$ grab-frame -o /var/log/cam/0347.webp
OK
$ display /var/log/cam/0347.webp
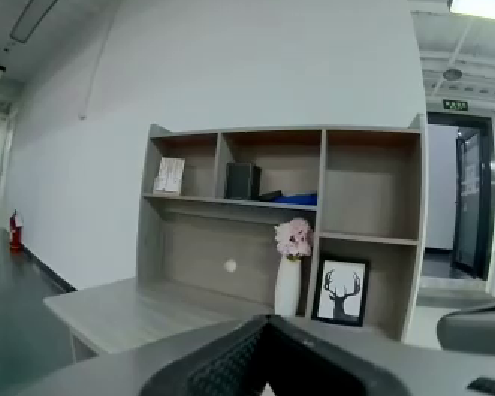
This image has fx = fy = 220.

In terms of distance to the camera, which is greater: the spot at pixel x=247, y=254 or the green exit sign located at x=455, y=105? The green exit sign located at x=455, y=105.
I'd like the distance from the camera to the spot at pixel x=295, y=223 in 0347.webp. 60.5 cm.
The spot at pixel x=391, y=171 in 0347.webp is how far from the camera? 58.9 cm.
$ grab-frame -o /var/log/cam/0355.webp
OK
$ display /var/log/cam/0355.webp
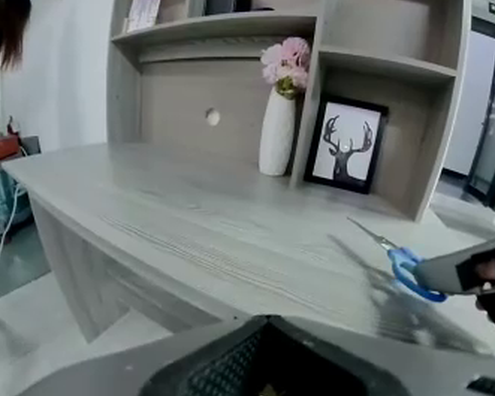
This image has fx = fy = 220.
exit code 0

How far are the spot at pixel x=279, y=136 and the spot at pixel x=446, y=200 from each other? 288.4 cm.
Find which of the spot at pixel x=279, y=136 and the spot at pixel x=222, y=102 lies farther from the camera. The spot at pixel x=222, y=102.
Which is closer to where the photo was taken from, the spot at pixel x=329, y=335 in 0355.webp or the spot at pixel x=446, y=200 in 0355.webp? The spot at pixel x=329, y=335 in 0355.webp.
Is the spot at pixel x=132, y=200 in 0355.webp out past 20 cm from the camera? Yep.
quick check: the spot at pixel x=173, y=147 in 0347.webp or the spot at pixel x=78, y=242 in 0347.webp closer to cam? The spot at pixel x=173, y=147 in 0347.webp.
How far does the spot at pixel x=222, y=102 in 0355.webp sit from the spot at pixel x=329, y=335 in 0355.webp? 63.2 cm.
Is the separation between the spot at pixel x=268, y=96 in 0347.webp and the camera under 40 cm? Nope.
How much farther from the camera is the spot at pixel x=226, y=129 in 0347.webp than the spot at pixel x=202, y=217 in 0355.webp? 37.3 cm.
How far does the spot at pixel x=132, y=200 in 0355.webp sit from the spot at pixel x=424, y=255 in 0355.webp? 42.0 cm.
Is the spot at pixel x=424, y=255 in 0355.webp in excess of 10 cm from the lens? Yep.
